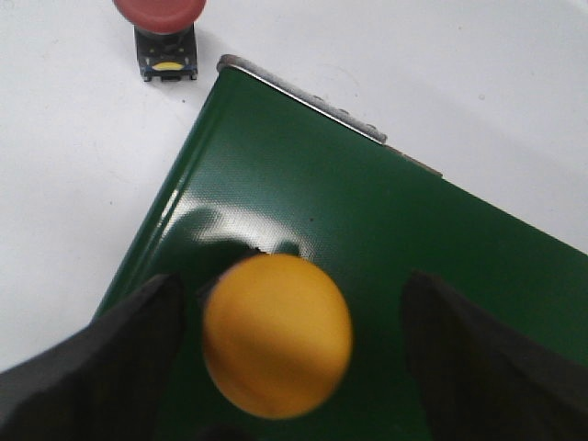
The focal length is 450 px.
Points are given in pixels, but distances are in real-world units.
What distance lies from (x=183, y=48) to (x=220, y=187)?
79 millimetres

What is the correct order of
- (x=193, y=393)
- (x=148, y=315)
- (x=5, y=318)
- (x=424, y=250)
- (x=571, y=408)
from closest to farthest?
(x=571, y=408)
(x=148, y=315)
(x=193, y=393)
(x=424, y=250)
(x=5, y=318)

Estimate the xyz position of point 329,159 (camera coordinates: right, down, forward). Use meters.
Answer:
(0.015, -0.018, 0.199)

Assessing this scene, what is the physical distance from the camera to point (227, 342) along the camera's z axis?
119 mm

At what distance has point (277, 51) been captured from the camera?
10.59 inches

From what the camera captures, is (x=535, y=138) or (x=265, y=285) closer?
(x=265, y=285)

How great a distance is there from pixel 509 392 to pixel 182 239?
136 mm

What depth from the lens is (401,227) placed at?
0.671 feet

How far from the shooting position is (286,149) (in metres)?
0.195

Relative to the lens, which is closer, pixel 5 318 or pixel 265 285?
pixel 265 285

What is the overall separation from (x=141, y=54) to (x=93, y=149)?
6.1cm

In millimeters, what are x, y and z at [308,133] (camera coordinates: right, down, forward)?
(6, -29, 198)

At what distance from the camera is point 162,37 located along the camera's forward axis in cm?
20.3

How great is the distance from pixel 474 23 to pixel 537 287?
0.179 metres

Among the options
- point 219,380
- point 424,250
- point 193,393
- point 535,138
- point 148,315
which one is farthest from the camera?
point 535,138

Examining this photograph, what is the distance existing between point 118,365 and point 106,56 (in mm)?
208

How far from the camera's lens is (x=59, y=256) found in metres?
0.235

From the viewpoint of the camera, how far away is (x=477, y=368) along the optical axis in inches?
3.35

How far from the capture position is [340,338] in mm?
125

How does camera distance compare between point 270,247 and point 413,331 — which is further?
point 270,247

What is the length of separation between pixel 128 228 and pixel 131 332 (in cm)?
16.2

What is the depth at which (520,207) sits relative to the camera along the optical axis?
0.298 metres

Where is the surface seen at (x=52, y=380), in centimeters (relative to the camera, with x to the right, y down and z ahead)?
(-3.7, 2.7, 6.9)
